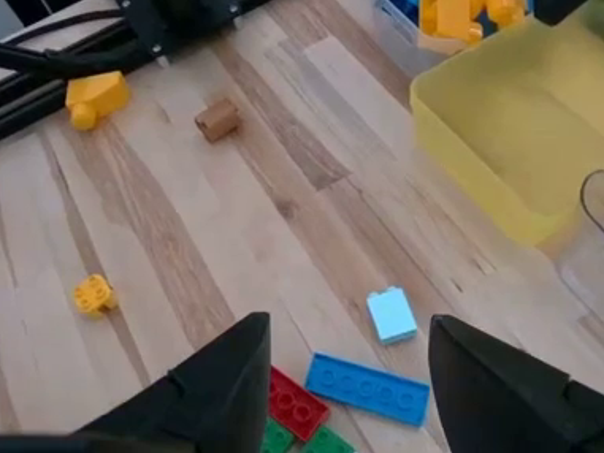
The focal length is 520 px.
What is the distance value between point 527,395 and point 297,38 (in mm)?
625

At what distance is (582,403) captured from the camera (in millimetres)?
66

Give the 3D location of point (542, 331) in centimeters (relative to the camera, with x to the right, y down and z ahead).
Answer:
(19.9, 8.7, 41.9)

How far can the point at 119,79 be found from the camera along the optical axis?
1.991 ft

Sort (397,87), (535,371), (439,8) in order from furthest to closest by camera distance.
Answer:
(397,87), (439,8), (535,371)

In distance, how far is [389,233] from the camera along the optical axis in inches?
19.10

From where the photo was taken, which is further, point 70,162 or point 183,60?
point 183,60

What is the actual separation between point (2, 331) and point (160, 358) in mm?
168

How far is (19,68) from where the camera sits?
1.897 ft

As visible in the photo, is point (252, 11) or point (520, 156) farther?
point (252, 11)

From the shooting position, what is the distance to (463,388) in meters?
0.086

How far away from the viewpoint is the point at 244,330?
9.4 centimetres

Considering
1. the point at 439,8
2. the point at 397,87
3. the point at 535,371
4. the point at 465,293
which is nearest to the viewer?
the point at 535,371

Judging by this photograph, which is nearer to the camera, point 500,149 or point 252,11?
point 500,149

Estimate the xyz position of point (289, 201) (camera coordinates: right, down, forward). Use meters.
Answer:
(-0.012, -0.024, 0.519)

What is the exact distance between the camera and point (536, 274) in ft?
1.457

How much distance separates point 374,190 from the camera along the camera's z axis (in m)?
0.511

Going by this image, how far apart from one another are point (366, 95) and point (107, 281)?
33.7cm

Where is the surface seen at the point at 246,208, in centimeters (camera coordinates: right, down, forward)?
(-5.6, -1.8, 52.3)

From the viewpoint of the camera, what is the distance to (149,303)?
19.04 inches

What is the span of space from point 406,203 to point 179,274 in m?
0.229

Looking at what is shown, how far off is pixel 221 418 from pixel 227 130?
1.717 ft

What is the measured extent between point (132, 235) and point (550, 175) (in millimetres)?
417
